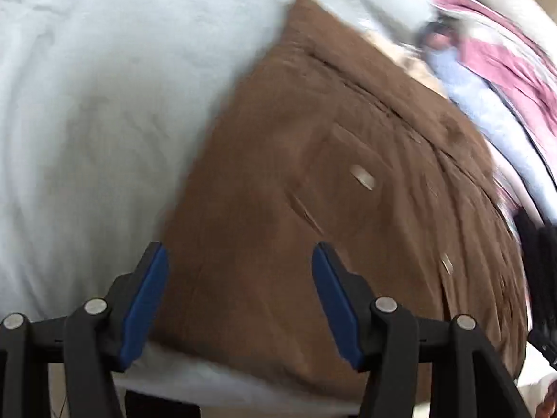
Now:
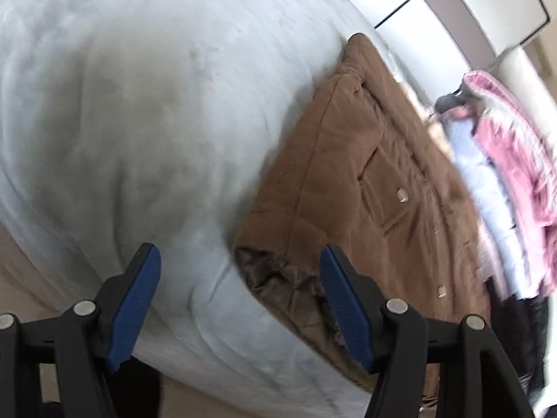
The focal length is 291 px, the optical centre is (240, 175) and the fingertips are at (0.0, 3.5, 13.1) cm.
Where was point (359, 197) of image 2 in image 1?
[285, 215]
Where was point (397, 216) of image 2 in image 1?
[361, 212]
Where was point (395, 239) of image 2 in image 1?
[358, 239]
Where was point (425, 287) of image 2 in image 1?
[413, 277]
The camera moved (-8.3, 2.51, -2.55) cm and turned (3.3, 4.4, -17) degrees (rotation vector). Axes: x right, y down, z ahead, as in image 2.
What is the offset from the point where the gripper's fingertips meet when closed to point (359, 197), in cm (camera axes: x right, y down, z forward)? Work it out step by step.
In image 1: (285, 215)
Lens distortion: small
Corrected for the turn = (285, 215) rotated by (-3.3, -4.4, 17) degrees = (247, 240)
Parallax in x = 247 - 359 = -112 px
Pixels from centre = 247 - 240 = 7 px
Depth = (focal length * move right - pixels from centre * move ahead) / parallax = (291 * (-8.3) - 7 * (-2.55)) / (-112) = (-2415.3 - (-17.85)) / (-112) = -2397.45 / (-112) = 21.4 cm
Right of the camera ~ 9.3 cm
Down from the camera ~ 1.7 cm
Offset = (right, down, depth) - fingertips = (9.3, 1.7, 21.4) - (0.0, 3.5, 13.1) = (9.3, -1.8, 8.3) cm
Between the fingers? no
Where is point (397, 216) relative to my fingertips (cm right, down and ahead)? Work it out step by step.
In image 1: (361, 212)
Lens distortion: too large to triangulate
Depth by eye ~ 24.4 cm
Right of the camera ~ 14.8 cm
Down from the camera ~ 3.9 cm
Offset = (right, down, depth) - fingertips = (14.8, 3.9, 24.4) - (0.0, 3.5, 13.1) = (14.8, 0.4, 11.3) cm
Between the fingers? no
